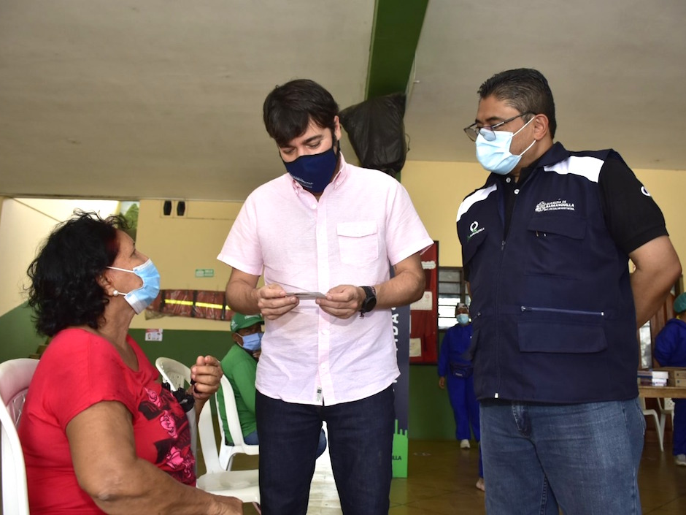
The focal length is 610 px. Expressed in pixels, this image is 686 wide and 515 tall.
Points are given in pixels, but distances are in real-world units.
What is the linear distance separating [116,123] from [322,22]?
313cm

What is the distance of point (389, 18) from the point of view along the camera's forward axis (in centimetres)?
429

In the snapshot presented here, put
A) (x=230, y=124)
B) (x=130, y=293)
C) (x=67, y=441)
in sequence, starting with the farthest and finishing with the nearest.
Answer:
1. (x=230, y=124)
2. (x=130, y=293)
3. (x=67, y=441)

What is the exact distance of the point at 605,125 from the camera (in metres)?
6.69

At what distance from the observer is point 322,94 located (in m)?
1.80

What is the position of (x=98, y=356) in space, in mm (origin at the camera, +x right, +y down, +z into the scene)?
(-561, 226, 1418)

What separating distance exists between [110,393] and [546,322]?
104cm

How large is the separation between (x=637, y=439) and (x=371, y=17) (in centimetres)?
399

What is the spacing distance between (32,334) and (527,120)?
1133 centimetres

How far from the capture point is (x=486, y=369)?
165 centimetres

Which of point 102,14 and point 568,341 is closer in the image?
point 568,341

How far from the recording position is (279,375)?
70.7 inches

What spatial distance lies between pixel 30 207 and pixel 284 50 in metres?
7.51

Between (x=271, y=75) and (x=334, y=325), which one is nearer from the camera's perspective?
(x=334, y=325)

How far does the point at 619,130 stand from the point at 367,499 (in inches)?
249

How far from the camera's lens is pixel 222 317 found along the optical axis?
32.1 feet

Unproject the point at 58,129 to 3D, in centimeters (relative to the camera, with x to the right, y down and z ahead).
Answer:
(-325, -146, 708)

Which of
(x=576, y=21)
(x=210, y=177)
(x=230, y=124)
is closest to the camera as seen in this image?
(x=576, y=21)

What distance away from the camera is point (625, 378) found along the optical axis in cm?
149

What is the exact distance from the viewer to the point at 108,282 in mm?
1654

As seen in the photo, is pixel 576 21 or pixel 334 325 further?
pixel 576 21

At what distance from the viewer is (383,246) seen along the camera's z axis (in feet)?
6.20

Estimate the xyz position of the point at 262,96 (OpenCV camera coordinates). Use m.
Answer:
(-0.81, -1.62, 6.17)
